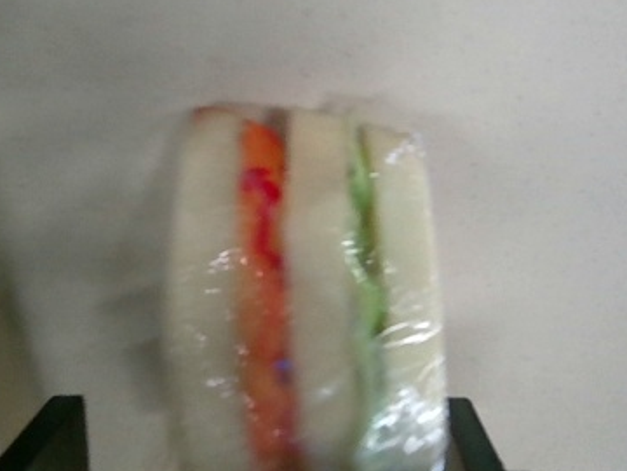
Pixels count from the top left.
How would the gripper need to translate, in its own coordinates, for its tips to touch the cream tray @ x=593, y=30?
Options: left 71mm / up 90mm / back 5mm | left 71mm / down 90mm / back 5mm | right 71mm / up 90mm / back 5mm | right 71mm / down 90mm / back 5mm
right 71mm / up 90mm / back 5mm

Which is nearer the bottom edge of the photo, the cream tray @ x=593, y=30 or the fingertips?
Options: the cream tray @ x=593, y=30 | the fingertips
the fingertips

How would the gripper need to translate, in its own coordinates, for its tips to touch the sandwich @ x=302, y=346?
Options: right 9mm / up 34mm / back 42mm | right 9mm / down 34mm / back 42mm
right 9mm / up 34mm / back 42mm

